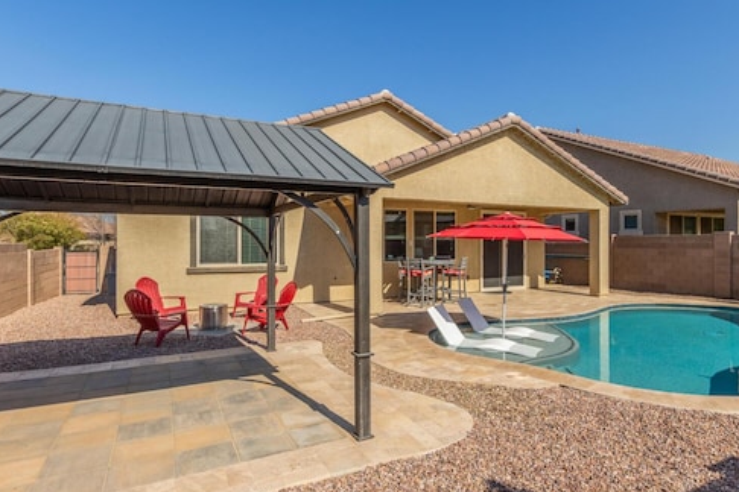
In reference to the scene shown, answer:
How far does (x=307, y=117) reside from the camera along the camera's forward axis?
14524mm

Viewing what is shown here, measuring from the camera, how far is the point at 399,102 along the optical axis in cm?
1602

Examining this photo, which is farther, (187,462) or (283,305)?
(283,305)

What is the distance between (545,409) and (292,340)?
535cm

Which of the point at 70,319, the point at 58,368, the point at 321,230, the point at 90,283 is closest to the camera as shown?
the point at 58,368

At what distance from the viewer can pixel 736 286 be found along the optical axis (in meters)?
14.0

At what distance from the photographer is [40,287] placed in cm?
1546

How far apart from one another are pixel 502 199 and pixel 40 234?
67.8 ft

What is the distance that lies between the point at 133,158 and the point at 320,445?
328 centimetres

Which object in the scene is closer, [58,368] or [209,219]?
[58,368]

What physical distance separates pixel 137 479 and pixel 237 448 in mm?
885

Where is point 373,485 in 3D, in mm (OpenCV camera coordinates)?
(44, 2043, 3811)

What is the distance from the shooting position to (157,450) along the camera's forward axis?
4611 mm

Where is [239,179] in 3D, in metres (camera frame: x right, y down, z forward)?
(-1.21, -0.63, 4.24)

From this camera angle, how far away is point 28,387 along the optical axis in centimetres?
658

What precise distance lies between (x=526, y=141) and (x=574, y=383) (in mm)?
9428

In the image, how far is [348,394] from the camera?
610cm

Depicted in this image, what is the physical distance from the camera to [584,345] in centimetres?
964

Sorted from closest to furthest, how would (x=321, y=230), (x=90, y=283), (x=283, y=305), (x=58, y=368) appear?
(x=58, y=368)
(x=283, y=305)
(x=321, y=230)
(x=90, y=283)

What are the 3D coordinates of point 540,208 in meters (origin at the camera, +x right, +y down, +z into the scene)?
(6.16, -1.35, 15.38)

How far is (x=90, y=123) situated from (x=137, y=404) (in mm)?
3477

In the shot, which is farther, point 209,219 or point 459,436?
point 209,219

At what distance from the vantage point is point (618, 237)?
57.4ft
